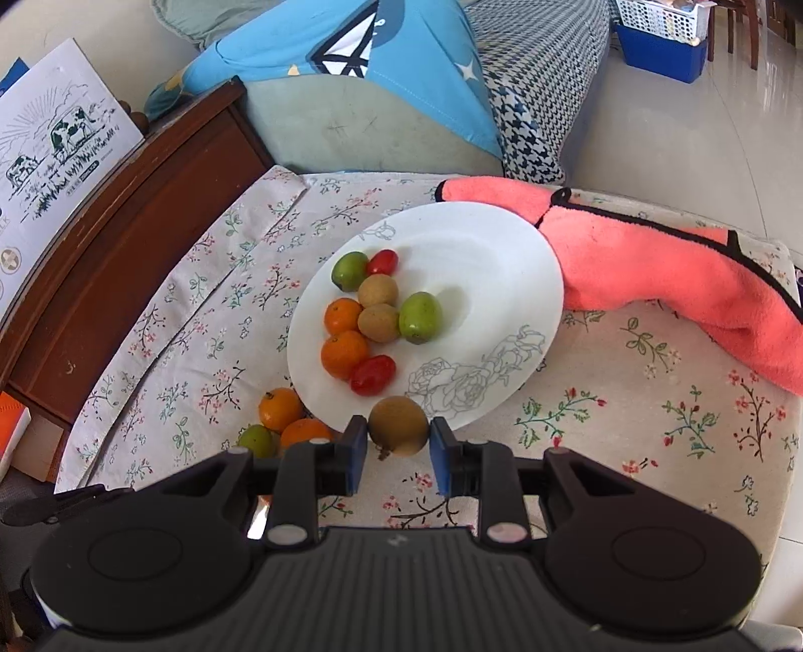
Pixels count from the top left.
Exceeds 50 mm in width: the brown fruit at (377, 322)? no
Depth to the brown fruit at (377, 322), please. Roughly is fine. roughly 245 mm
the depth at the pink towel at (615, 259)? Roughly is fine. roughly 203 mm
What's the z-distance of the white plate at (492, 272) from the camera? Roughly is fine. roughly 259 mm
